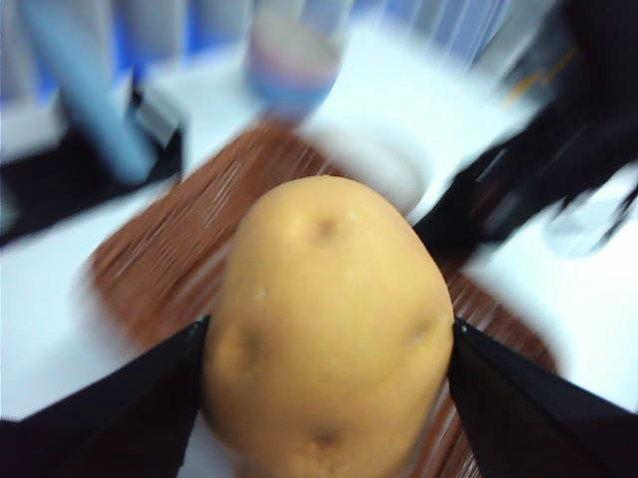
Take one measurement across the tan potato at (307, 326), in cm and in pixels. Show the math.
Physical span ≈ 5.9 cm
Edges: (211, 324), (451, 331)
Span in the image = √((451 − 211)² + (331 − 324)²) = 240 px
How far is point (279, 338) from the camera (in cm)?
9.3
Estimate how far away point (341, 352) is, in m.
0.091
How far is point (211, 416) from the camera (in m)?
0.108
